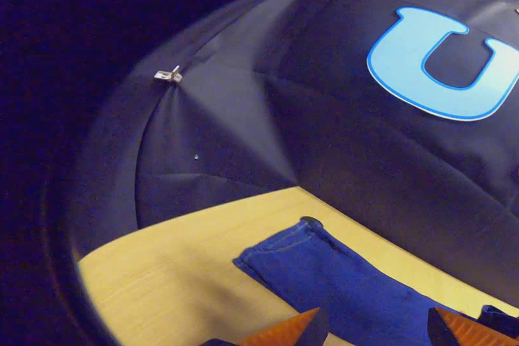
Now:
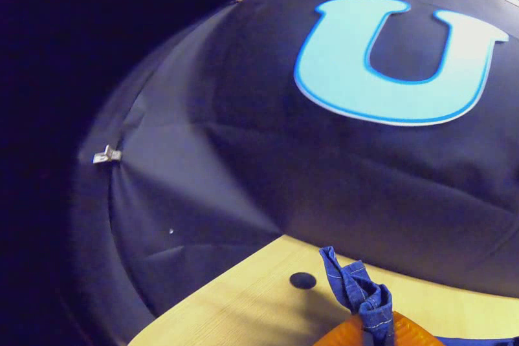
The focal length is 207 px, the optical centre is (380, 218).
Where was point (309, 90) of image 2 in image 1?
[373, 71]
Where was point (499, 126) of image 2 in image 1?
[506, 134]
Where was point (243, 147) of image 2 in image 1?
[295, 101]
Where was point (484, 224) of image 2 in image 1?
[476, 209]
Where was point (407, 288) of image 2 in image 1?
[395, 255]
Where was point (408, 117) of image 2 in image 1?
[440, 110]
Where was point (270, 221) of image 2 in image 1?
[291, 171]
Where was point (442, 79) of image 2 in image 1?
[474, 90]
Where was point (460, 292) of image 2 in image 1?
[439, 273]
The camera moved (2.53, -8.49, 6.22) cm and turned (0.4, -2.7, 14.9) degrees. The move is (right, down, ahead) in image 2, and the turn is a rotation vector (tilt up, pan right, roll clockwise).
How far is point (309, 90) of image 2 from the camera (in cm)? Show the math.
Match in image 1: (373, 71)
Lens distortion: too large to triangulate
Depth by eye: about 25.1 cm
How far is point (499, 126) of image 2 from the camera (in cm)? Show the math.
Match in image 1: (506, 134)
Lens distortion: too large to triangulate
Depth by eye: about 23.9 cm
